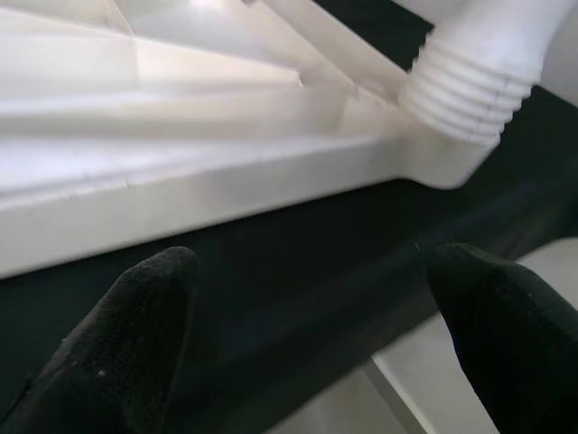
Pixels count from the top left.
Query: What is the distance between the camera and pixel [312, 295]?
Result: 16.1 centimetres
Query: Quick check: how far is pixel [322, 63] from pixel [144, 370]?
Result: 22.7 centimetres
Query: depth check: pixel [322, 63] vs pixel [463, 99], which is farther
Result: Pixel [322, 63]
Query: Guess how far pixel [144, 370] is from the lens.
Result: 6.6 centimetres
